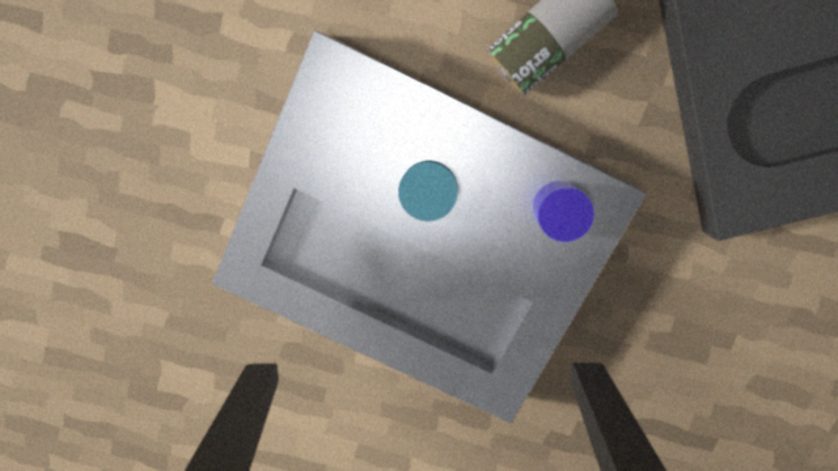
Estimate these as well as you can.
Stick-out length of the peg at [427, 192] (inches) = 0.4 in
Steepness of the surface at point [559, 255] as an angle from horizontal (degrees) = 0°
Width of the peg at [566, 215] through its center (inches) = 0.9 in
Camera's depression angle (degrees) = 76°
